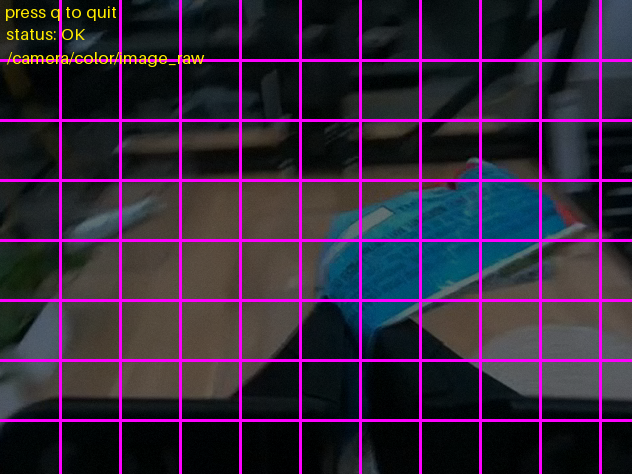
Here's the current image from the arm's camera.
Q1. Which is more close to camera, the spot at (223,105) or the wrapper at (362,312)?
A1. the wrapper at (362,312)

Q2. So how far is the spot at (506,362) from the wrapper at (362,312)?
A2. 0.379 meters

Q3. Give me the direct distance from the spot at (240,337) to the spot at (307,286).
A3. 0.104 meters

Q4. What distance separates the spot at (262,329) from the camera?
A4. 0.461 meters

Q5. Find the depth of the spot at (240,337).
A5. 0.452 meters

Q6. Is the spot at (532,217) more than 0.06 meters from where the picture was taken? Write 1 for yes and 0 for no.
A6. 1

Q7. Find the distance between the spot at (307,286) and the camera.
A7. 0.512 meters

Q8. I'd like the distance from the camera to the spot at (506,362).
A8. 0.412 meters

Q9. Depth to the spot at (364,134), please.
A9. 0.801 meters

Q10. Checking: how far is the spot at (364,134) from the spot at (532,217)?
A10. 0.731 meters

